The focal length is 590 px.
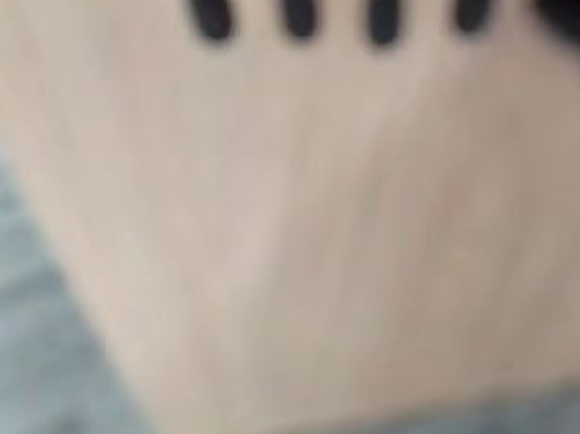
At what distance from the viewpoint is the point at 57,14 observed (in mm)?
200

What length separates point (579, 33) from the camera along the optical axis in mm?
69

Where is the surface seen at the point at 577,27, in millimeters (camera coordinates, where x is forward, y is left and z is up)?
(68, -35, 23)

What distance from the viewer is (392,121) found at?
0.785 feet

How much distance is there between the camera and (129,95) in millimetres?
224

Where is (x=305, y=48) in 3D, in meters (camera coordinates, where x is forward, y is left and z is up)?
(0.206, -0.006, 0.059)

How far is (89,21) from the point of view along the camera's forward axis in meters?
0.204

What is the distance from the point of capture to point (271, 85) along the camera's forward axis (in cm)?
22.3

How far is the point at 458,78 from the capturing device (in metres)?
0.224

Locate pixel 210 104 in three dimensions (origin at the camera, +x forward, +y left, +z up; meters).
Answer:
(0.229, 0.029, 0.043)

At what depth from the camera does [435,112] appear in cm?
23.7

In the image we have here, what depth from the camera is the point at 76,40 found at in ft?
0.681
